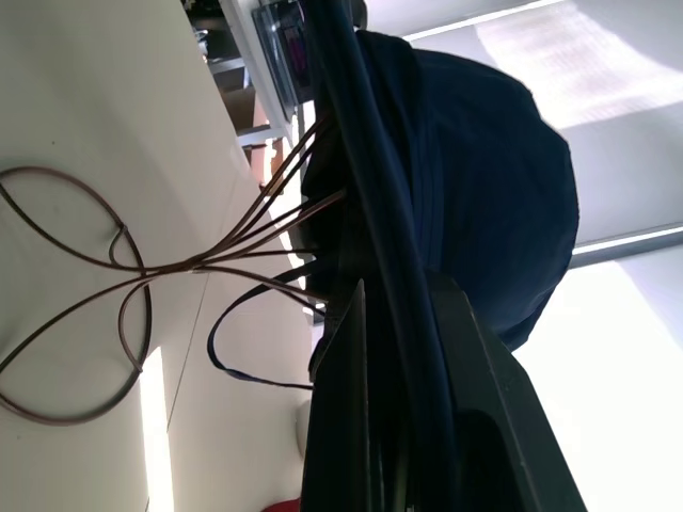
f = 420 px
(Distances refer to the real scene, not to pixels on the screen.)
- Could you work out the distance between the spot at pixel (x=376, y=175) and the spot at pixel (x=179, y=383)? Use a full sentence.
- Taking depth into account, the spot at pixel (x=376, y=175) and the spot at pixel (x=179, y=383) are 13.7 in apart.
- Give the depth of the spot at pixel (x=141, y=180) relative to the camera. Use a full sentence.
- Seen from the camera, the spot at pixel (x=141, y=180) lies at a depth of 15.1 in.
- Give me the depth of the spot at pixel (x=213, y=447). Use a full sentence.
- The spot at pixel (x=213, y=447) lies at roughly 15.5 in from the camera.
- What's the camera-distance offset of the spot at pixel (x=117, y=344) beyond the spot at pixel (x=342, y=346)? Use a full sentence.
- Depth-wise, the spot at pixel (x=117, y=344) exceeds the spot at pixel (x=342, y=346) by 8.8 in.
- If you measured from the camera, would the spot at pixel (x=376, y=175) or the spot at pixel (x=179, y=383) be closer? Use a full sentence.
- When the spot at pixel (x=376, y=175) and the spot at pixel (x=179, y=383) are compared by distance to the camera, the closer is the spot at pixel (x=376, y=175).
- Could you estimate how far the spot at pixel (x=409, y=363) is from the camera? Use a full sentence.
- The picture puts the spot at pixel (x=409, y=363) at a depth of 2.5 in.
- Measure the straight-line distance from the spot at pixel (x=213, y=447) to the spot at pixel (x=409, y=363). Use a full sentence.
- The 3D distance between the spot at pixel (x=213, y=447) and the spot at pixel (x=409, y=363) comes to 15.3 in.
